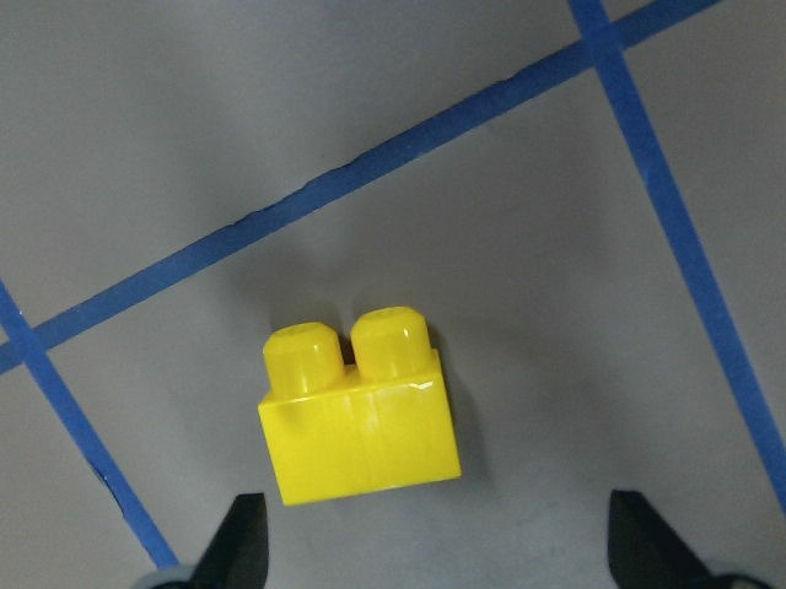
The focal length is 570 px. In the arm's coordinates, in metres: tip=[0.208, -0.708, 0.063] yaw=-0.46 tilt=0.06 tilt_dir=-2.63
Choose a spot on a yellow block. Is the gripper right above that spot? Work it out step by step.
Yellow block: at (359, 428)
Going straight down, the gripper lands at: (437, 461)
Gap right in the image ≈ -0.025 m
Gap up in the image ≈ 0.011 m
Image right, in the arm's axes = (cos(yaw), sin(yaw)) = (cos(-0.46), sin(-0.46)) = (0.896, -0.444)
Image up, in the arm's axes = (-sin(yaw), cos(yaw)) = (0.444, 0.896)
Move = gap right × image right + gap up × image up = -0.025 × (0.896, -0.444) + 0.011 × (0.444, 0.896) = (-0.018, 0.021) m
Goal = tip + move = (0.208, -0.708) + (-0.018, 0.021) = (0.190, -0.687) m
Length of the move = √((-0.018)² + 0.021²) = 0.028 m
Lined up (within 0.02 m)? 0.028 ≥ 0.02, so no
